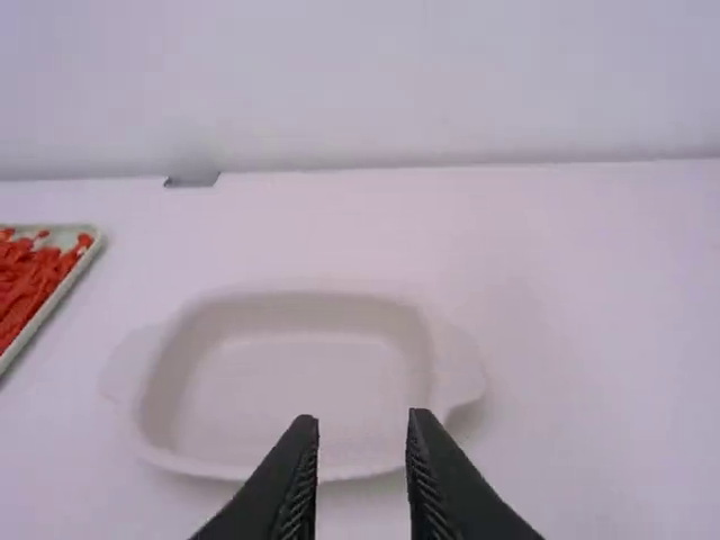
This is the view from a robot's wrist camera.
hand lateral shift for the white shallow dish at 210,383: Left by 109 millimeters
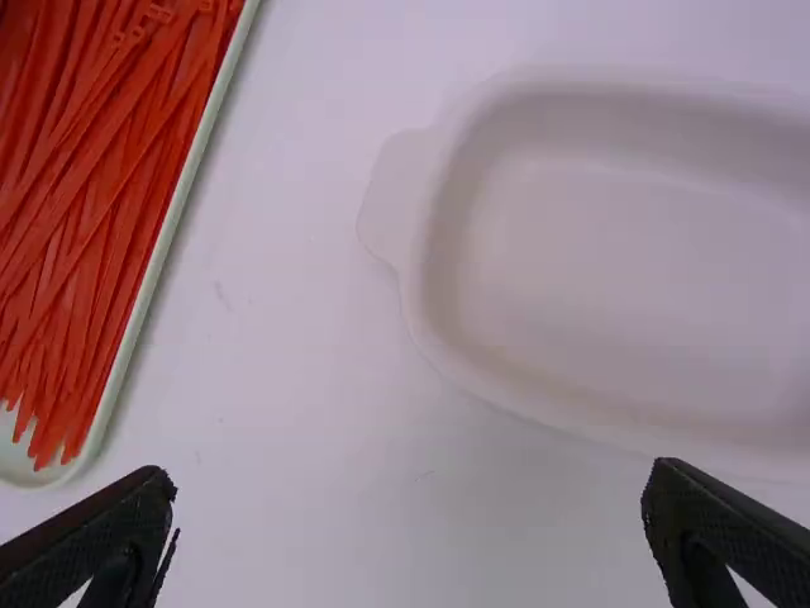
hand lateral shift for the white shallow dish at 595,240: Right by 87 millimeters
